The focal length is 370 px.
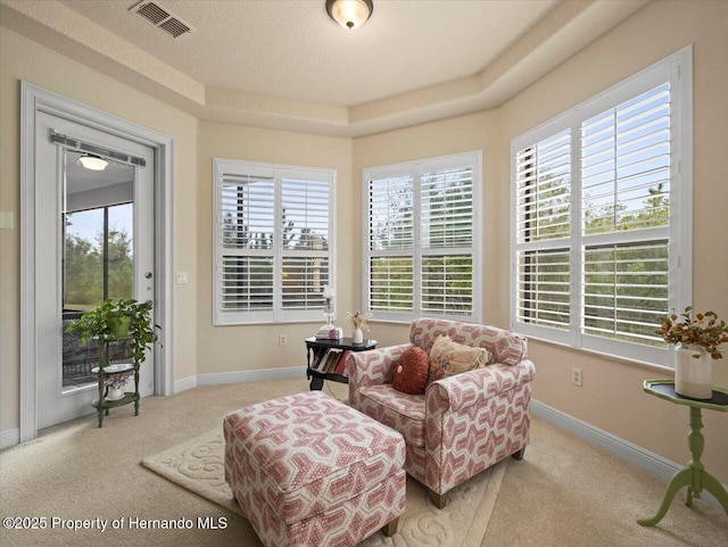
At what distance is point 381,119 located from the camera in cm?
387

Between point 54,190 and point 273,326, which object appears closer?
point 54,190

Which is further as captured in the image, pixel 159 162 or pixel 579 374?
pixel 159 162

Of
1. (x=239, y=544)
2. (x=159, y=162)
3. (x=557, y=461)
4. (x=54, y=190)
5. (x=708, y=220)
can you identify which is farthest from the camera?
(x=159, y=162)

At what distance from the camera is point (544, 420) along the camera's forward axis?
2980mm

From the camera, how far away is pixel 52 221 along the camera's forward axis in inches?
108

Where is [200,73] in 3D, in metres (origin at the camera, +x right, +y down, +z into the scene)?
(-1.48, -1.82, 3.32)

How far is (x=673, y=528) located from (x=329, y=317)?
2.79 meters

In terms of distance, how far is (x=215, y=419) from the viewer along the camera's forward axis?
9.72ft

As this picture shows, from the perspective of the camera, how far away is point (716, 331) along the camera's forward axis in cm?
162

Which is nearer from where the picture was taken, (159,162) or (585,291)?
(585,291)

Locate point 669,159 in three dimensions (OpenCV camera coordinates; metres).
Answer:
(1.79, -0.67, 2.14)

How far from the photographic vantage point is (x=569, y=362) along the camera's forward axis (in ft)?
9.16

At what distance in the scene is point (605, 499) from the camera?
76.0 inches

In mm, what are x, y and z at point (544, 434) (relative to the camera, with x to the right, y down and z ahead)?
(1334, 1195, 2703)

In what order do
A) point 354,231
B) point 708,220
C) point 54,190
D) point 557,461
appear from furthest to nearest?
point 354,231, point 54,190, point 557,461, point 708,220

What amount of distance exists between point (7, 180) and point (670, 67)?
14.0ft

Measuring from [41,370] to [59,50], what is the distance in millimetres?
2342

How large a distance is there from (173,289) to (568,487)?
11.6 ft

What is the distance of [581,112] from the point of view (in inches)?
107

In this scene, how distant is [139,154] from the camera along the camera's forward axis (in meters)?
3.41

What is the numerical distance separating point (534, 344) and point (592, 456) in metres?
0.97

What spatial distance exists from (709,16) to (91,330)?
438 cm
